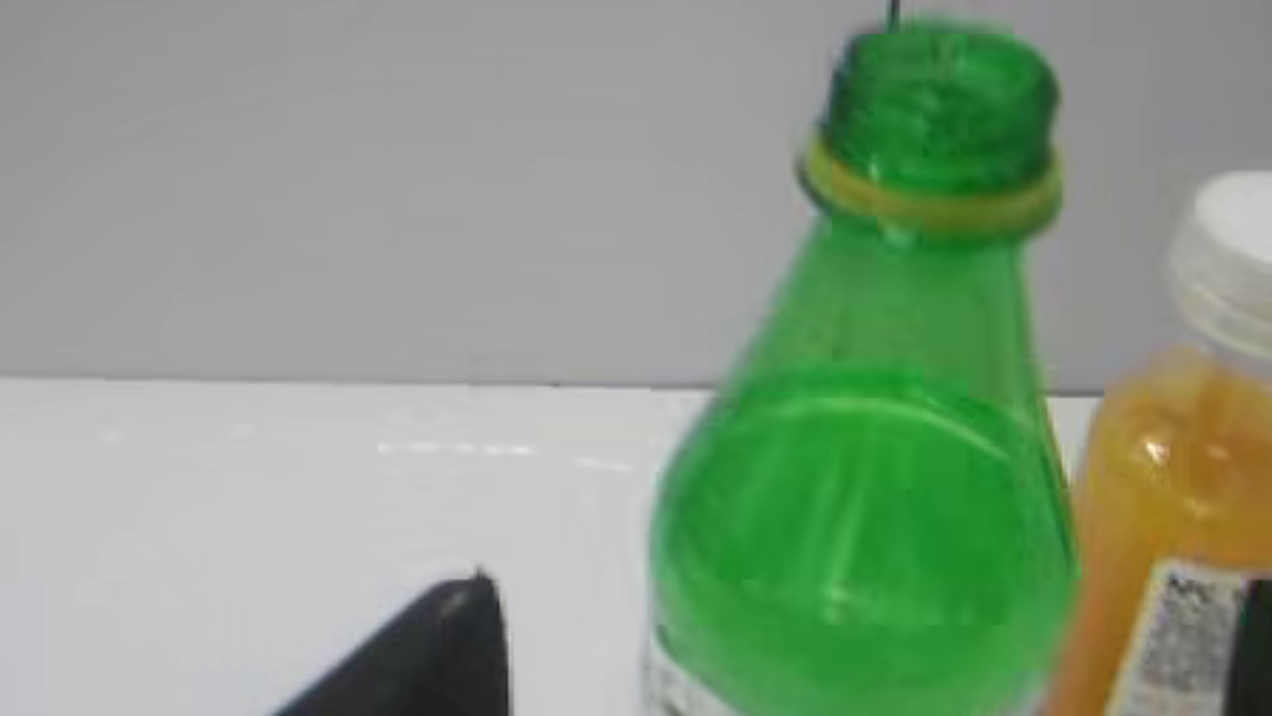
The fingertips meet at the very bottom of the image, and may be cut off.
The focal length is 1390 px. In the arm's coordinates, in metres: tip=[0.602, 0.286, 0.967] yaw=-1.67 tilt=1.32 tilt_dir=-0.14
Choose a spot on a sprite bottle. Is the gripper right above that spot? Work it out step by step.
Sprite bottle: pixel (861, 609)
Spot straight below the gripper: below the image
Error right in the image ≈ 0.005 m
Error up in the image ≈ 0.042 m
Image right, in the arm's axes = (cos(yaw), sin(yaw)) = (cos(-1.67), sin(-1.67)) = (-0.099, -0.995)
Image up, in the arm's axes = (-sin(yaw), cos(yaw)) = (0.995, -0.099)
Move = error right * image right + error up * image up = 0.005 * (-0.099, -0.995) + 0.042 * (0.995, -0.099) = (0.041, -0.009) m
Goal = tip + move = (0.602, 0.286) + (0.041, -0.009) = (0.643, 0.277) m
Distance to move = sqrt(0.041^2 + (-0.009)^2) = 0.042 m
Lined up (within 0.02 m)? 0.042 >= 0.02, so no
